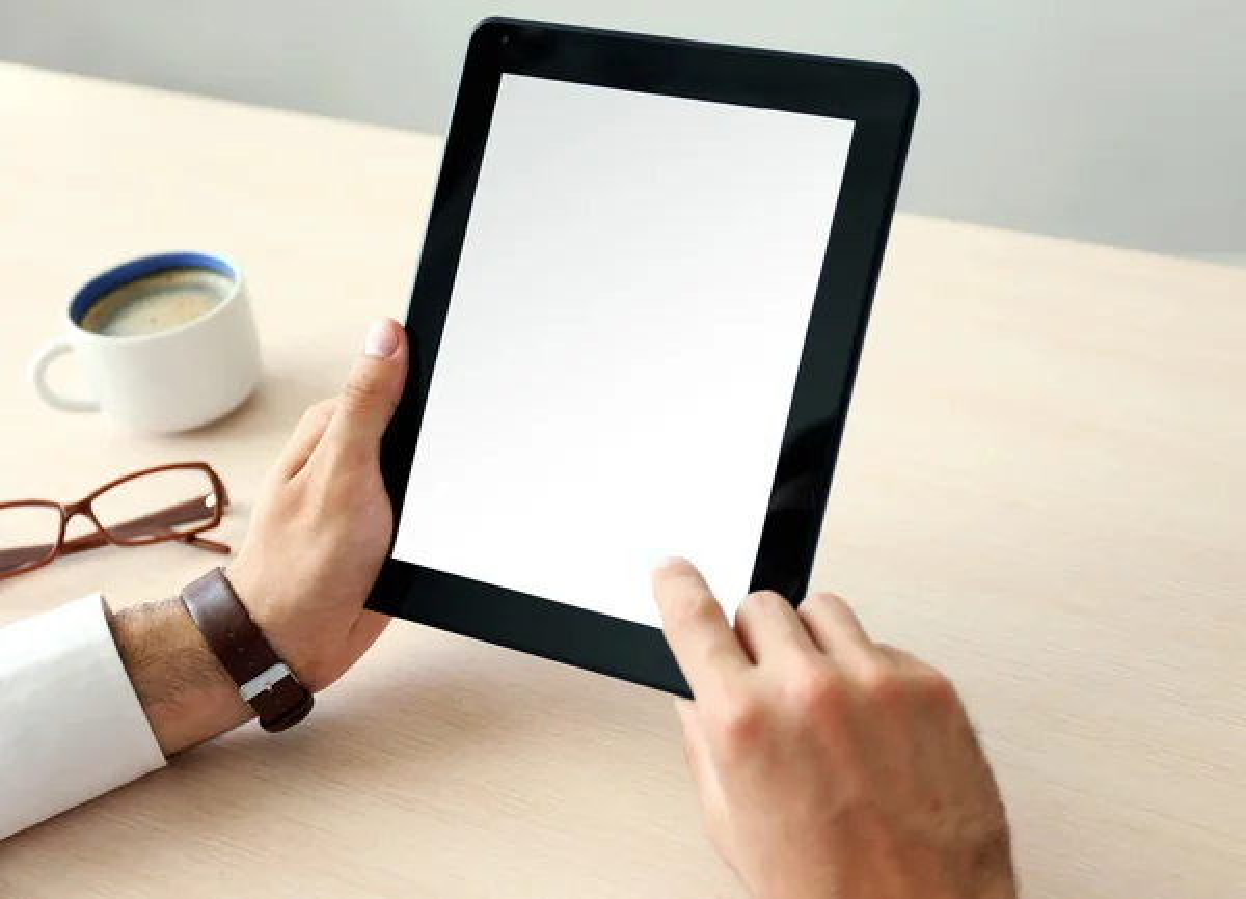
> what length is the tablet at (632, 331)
23.3 centimetres
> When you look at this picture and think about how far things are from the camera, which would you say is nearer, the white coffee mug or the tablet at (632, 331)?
the tablet
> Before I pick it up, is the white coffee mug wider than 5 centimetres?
yes
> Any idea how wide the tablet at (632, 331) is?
16.3 centimetres
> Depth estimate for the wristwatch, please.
70.1 centimetres
